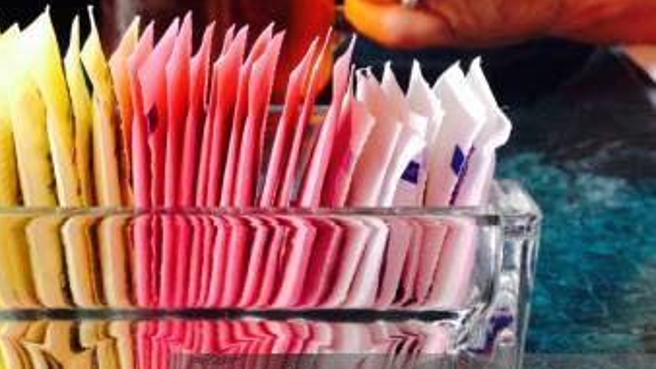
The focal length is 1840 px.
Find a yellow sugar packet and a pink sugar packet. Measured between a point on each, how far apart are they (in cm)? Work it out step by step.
Yellow sugar packet: pixel (45, 154), depth ≈ 31.3 cm
Pink sugar packet: pixel (175, 171), depth ≈ 31.3 cm
Gap in the image plane ≈ 2.2 cm
Depth gap = 31.3 − 31.3 = 0.0 cm
Total distance = √(gap in the image plane² + depth gap²) = √(2.2² + 0.0²) = 2.2 cm
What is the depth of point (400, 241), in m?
0.309
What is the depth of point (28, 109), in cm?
30.8
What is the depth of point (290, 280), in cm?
31.1
